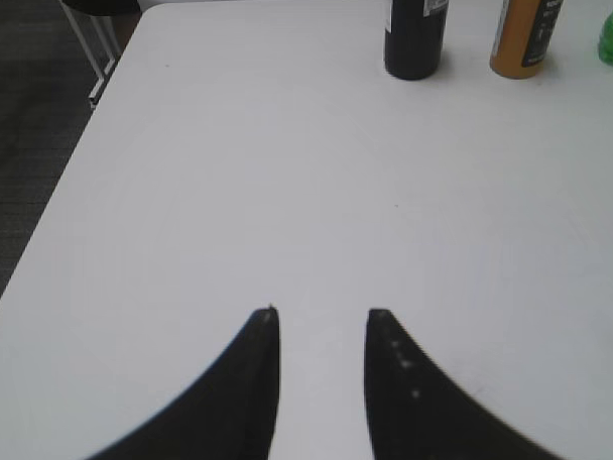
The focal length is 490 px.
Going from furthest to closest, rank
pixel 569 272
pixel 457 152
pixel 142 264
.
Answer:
pixel 457 152 > pixel 142 264 > pixel 569 272

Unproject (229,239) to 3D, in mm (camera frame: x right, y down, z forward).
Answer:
(-63, 8, 405)

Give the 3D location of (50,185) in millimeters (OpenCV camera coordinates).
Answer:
(-752, -133, 1474)

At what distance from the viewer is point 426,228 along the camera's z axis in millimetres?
397

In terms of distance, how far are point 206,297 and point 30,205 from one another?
1.278 meters

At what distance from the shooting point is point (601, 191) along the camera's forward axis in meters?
0.408

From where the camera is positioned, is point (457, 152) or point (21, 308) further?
point (457, 152)

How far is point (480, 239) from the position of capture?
0.386 metres

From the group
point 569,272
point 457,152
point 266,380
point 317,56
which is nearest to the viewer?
point 266,380

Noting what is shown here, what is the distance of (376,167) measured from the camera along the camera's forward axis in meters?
0.442

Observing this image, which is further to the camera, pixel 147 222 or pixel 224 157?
pixel 224 157

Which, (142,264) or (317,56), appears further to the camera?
(317,56)

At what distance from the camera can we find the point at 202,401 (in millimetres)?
79

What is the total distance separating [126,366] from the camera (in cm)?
34.5

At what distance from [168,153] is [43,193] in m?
1.169

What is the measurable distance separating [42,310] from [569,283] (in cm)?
38.6

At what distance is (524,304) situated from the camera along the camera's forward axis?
35.1 centimetres

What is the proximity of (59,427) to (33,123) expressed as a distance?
62.98 inches

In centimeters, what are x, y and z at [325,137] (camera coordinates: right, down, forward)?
(1.8, -8.9, 47.3)

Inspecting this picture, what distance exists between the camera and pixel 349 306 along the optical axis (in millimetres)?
360

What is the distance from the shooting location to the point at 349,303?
1.186ft

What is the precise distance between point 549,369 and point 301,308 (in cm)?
16.7

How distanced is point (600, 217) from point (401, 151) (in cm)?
16.8
